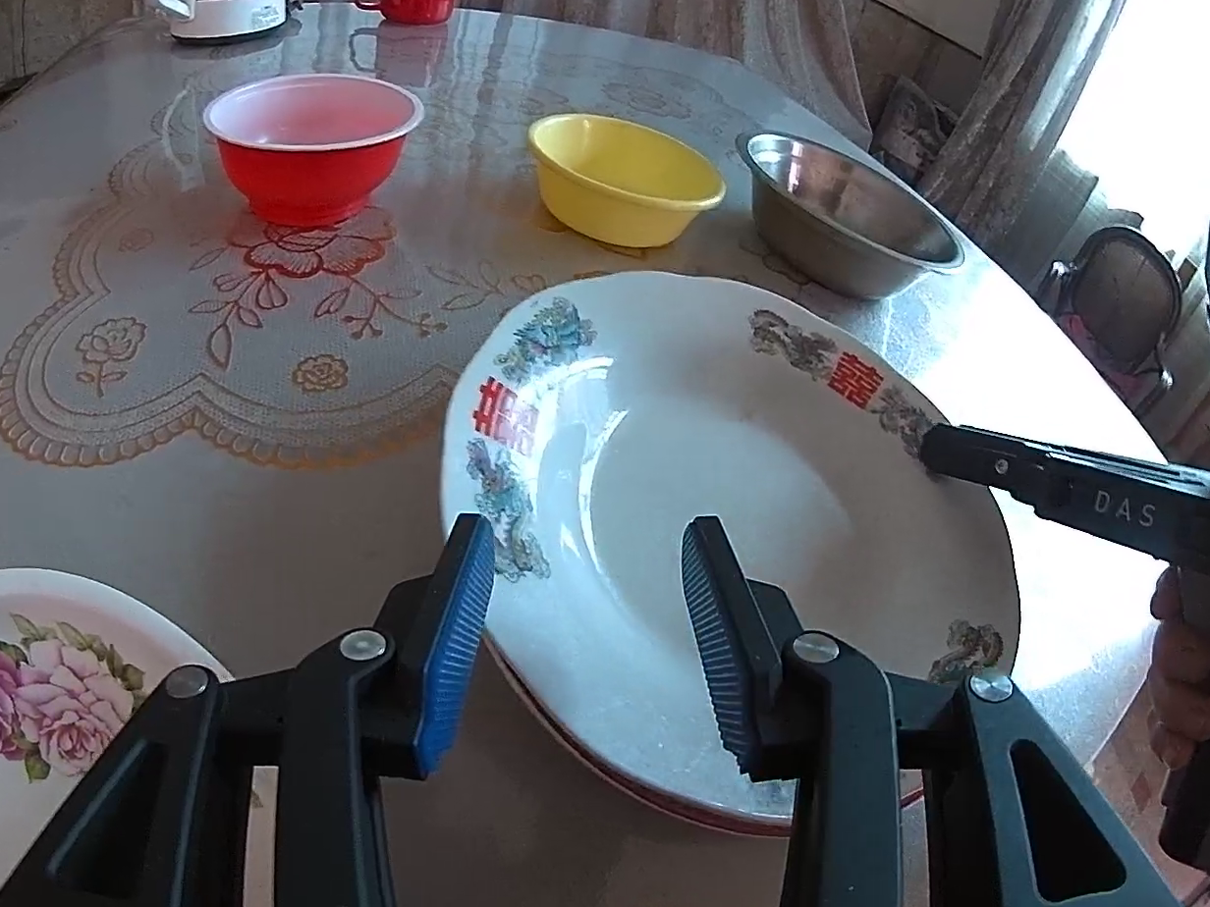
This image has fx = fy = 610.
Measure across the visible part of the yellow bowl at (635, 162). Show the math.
Actual span ≈ 9.2 cm
Edge pixels: (530, 150), (698, 212)
Span in pixels = √((698 − 530)² + (212 − 150)²) = 179 px
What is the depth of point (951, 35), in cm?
213.3
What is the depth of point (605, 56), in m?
0.667
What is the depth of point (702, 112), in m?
0.577
